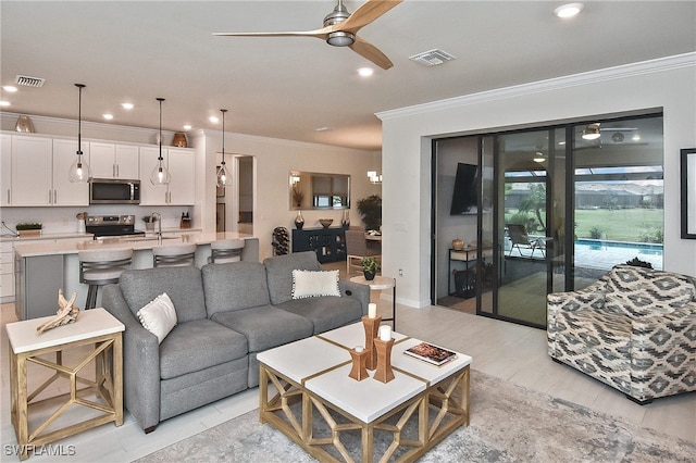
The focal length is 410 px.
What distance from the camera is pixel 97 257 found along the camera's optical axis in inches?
160

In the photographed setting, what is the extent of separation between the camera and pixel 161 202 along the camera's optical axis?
7.03m

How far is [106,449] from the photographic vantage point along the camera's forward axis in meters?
2.33

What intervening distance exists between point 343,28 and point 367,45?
31 centimetres

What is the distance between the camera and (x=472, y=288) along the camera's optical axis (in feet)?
18.4

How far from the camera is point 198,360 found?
2.69 m

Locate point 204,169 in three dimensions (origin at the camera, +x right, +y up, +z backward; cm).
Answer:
(-253, 111, -720)

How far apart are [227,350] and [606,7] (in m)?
3.37

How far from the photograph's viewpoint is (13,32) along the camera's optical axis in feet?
9.90

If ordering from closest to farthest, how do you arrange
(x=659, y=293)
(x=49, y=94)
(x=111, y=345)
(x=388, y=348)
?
(x=388, y=348) < (x=111, y=345) < (x=659, y=293) < (x=49, y=94)

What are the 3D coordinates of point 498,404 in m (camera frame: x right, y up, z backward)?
(1.07, -1.23, -2.88)

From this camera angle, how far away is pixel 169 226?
24.3 feet

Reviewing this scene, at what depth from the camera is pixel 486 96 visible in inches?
182

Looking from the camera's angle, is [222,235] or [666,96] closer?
[666,96]

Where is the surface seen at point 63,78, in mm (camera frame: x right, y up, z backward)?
(-2900, 1558, -4145)

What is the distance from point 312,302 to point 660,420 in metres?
2.71

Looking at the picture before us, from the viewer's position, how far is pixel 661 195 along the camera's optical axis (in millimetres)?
3811

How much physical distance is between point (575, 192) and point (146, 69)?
4.50 meters

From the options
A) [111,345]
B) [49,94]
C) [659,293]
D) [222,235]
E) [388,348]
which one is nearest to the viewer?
[388,348]

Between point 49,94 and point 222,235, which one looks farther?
point 222,235

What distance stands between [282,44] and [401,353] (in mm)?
2513

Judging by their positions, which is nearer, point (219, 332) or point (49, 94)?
point (219, 332)

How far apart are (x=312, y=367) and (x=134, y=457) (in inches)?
42.8
